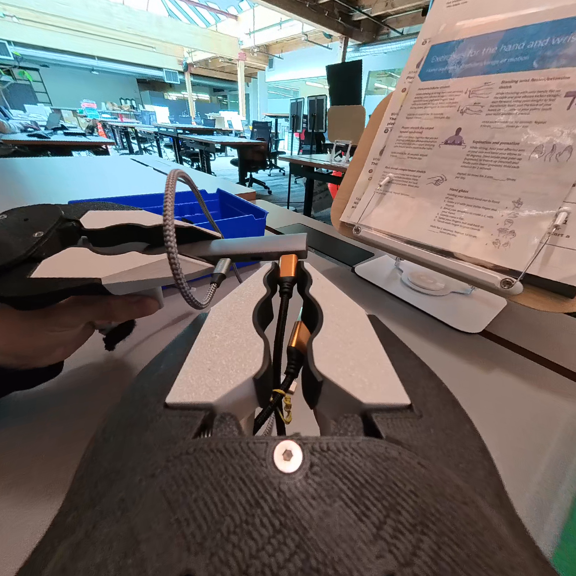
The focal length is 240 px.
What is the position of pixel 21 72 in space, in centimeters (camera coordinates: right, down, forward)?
(-520.0, -420.6, 470.9)

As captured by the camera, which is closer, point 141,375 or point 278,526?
point 278,526

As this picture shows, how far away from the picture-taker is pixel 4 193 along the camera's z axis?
70.6 centimetres

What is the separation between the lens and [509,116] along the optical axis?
11.22 inches

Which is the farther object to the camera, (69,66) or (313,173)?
(69,66)

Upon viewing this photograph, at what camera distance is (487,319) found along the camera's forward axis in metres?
0.37

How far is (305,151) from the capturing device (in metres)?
4.12

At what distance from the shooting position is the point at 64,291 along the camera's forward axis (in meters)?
0.14

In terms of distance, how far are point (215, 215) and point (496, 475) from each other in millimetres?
610

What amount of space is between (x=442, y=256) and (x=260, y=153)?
3915 millimetres

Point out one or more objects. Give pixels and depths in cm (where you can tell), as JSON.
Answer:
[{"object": "hub", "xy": [258, 246], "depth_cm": 15.7}, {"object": "orange plug", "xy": [288, 265], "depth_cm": 14.0}, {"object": "blue bin", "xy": [230, 212]}]

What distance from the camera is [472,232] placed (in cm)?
29.4

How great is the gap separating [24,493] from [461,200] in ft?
1.65

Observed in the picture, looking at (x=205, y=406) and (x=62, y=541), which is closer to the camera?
(x=62, y=541)

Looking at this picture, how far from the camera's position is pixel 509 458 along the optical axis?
0.21m

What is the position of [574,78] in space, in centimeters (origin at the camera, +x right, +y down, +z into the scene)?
(30.4, -22.2, 25.6)

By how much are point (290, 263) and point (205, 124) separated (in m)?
5.29

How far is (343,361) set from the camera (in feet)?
0.25
